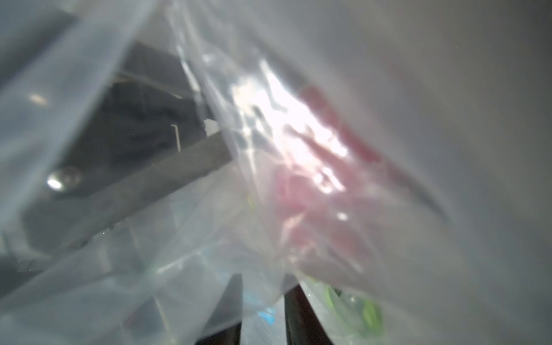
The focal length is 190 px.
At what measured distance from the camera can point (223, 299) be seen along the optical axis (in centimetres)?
7.5

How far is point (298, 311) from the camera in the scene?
68 millimetres

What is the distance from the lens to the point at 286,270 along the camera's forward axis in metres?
0.17

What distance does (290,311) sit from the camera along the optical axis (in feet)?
0.23

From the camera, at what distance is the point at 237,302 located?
7.7 cm

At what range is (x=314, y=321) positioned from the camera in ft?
0.21
